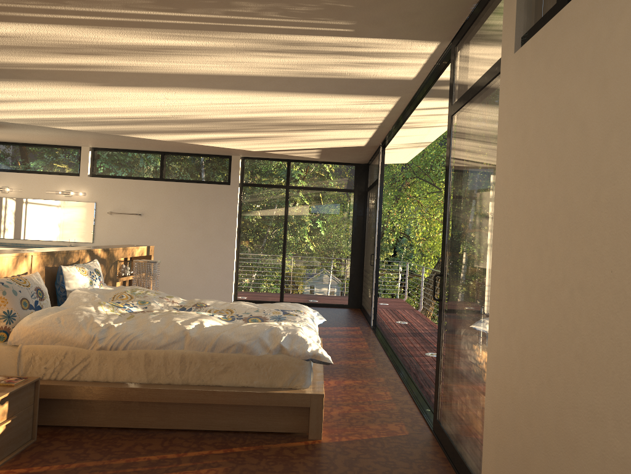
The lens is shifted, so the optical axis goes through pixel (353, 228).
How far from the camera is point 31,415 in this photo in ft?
9.68

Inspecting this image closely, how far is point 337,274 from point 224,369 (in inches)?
240

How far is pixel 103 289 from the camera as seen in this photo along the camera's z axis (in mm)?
4460

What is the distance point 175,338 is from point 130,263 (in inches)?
123

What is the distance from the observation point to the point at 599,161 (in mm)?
1495

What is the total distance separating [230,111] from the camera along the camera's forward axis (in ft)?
15.5

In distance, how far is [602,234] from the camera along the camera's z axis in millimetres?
1459

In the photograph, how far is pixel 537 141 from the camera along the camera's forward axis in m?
1.94

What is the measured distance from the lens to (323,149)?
24.0 feet

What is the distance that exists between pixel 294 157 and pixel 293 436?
18.7 ft

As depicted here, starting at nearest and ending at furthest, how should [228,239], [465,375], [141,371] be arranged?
[465,375] → [141,371] → [228,239]

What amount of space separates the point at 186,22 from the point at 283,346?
189 centimetres

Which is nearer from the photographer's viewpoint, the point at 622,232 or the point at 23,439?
the point at 622,232

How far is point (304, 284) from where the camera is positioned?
9289 millimetres

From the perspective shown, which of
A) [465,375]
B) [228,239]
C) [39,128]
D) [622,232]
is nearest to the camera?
[622,232]

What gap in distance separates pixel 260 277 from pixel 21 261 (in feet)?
18.3

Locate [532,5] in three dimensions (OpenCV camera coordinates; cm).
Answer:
(70, -87, 214)

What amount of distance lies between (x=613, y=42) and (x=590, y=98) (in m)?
0.17

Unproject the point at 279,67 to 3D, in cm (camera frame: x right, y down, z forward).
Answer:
(-50, -108, 365)

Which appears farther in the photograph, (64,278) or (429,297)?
(429,297)

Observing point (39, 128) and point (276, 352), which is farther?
point (39, 128)

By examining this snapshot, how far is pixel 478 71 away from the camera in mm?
2851

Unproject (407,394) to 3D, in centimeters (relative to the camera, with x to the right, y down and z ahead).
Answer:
(42, 129, 427)
